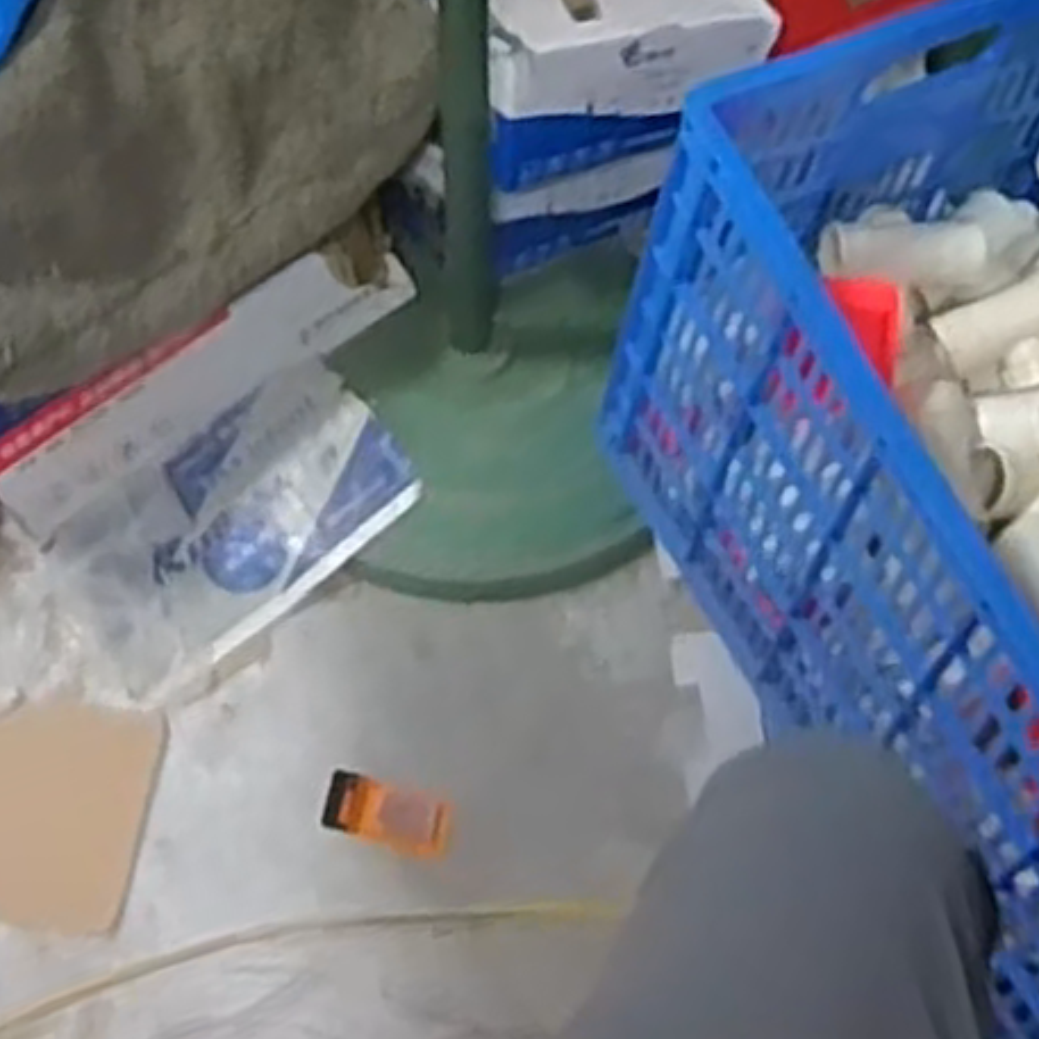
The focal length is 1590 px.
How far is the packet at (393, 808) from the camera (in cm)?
127.6
